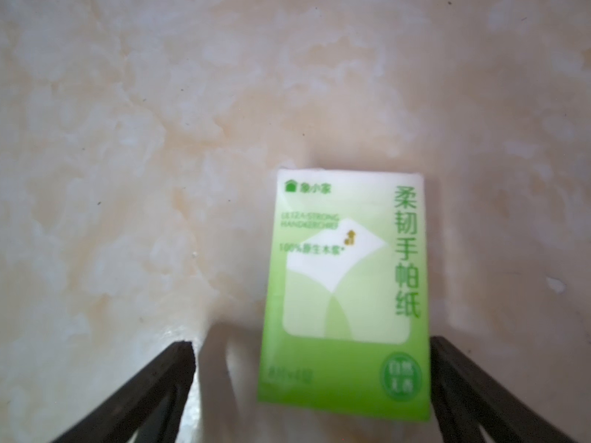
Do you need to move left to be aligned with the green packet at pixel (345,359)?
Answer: nope
